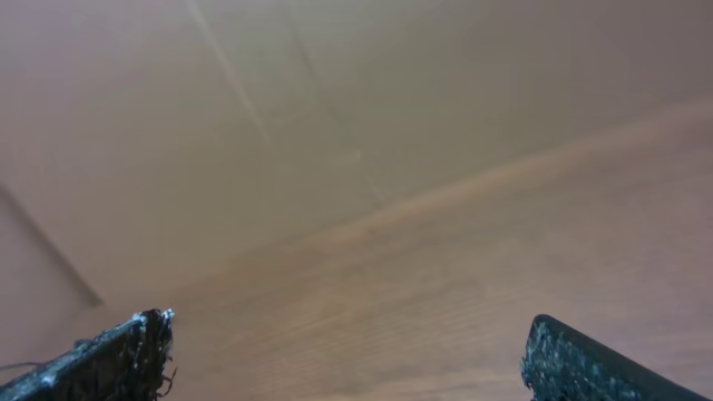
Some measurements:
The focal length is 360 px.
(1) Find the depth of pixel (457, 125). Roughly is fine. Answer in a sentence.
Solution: The camera is separated from pixel (457, 125) by 0.58 m.
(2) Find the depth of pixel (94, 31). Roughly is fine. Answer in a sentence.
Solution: The camera is separated from pixel (94, 31) by 0.64 m.
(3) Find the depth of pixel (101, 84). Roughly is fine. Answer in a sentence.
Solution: The camera is separated from pixel (101, 84) by 0.69 m.
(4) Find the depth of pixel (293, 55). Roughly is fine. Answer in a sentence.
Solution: The camera is separated from pixel (293, 55) by 0.59 m.
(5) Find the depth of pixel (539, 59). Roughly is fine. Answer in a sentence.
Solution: The camera is separated from pixel (539, 59) by 0.52 m.
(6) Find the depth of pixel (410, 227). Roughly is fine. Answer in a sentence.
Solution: The camera is separated from pixel (410, 227) by 0.56 m.
